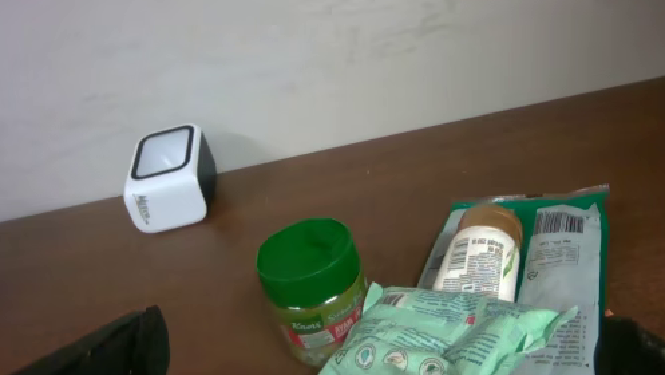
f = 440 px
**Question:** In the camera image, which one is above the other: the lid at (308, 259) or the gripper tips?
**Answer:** the lid at (308, 259)

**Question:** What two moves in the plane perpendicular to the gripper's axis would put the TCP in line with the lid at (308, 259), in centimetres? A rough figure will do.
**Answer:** left 4 cm, then down 9 cm

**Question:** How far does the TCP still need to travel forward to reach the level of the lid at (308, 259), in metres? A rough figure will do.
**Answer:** around 0.16 m

